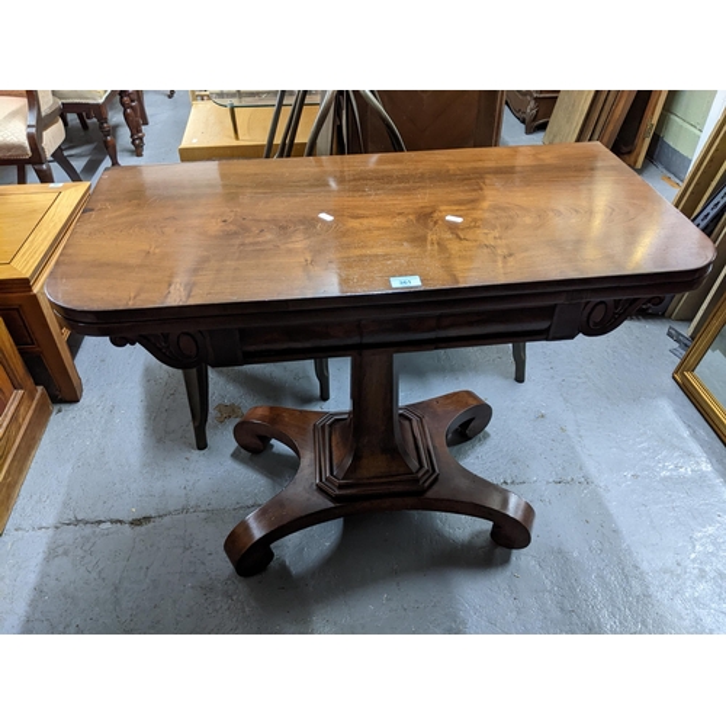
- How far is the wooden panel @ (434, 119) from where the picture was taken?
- about 1.69m
